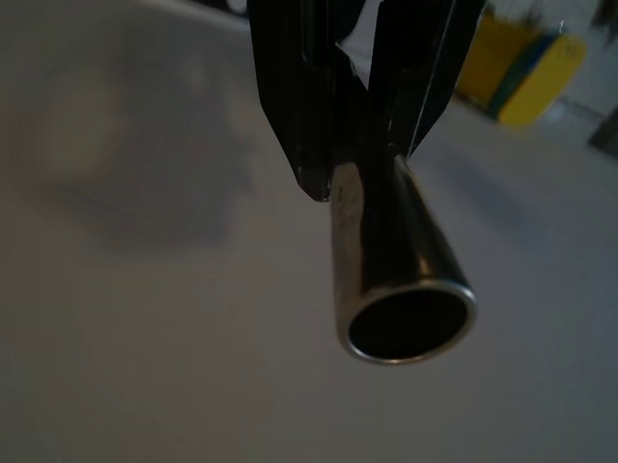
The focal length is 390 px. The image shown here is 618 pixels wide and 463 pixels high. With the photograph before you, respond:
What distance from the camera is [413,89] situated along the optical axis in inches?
2.81

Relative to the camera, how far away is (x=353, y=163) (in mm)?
67

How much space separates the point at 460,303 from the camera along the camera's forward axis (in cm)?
6.3
